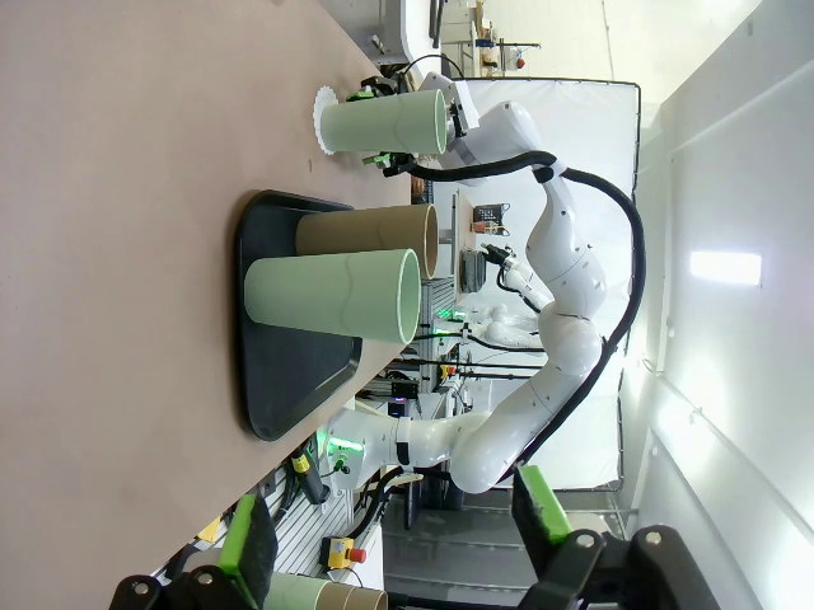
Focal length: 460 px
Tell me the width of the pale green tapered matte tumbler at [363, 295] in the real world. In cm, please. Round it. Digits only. 7
